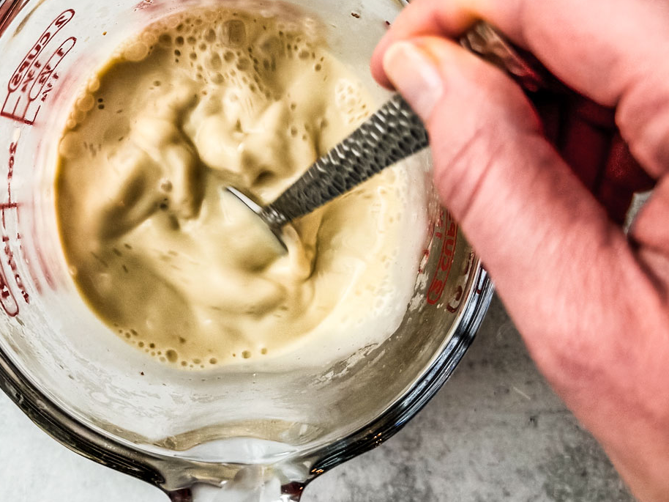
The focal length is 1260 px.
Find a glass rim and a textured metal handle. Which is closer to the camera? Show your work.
Glass rim: at (4, 363), depth ≈ 28.6 cm
Textured metal handle: at (352, 162), depth ≈ 25.5 cm
Comparison: 25.5 < 28.6
Answer: textured metal handle
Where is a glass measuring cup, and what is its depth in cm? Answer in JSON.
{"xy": [36, 297], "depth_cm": 30.4}
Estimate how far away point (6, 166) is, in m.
0.300
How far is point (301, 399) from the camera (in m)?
0.304
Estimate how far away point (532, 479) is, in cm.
33.2
